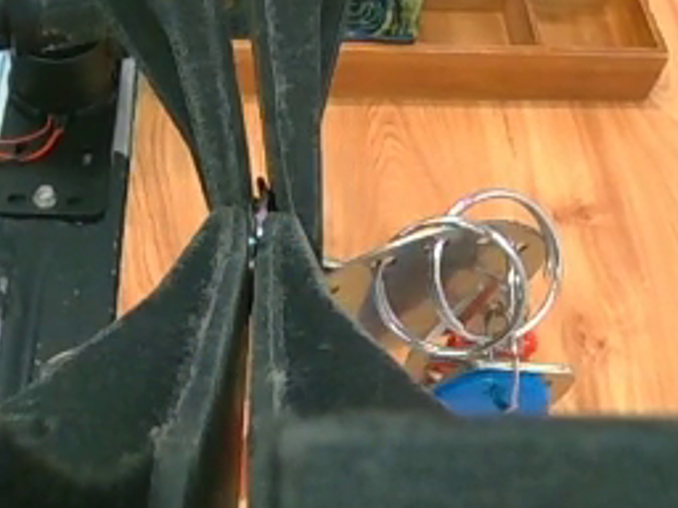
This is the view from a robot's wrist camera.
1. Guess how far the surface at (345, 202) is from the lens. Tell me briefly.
The surface at (345, 202) appears at a camera distance of 65.2 cm.
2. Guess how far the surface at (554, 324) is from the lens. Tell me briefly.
The surface at (554, 324) appears at a camera distance of 62.5 cm.
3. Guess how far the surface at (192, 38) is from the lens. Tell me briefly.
The surface at (192, 38) appears at a camera distance of 14.9 cm.
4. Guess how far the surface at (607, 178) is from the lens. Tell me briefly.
The surface at (607, 178) appears at a camera distance of 69.1 cm.
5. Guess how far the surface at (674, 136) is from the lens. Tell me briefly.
The surface at (674, 136) appears at a camera distance of 71.7 cm.
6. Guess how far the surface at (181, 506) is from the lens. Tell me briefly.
The surface at (181, 506) appears at a camera distance of 5.8 cm.
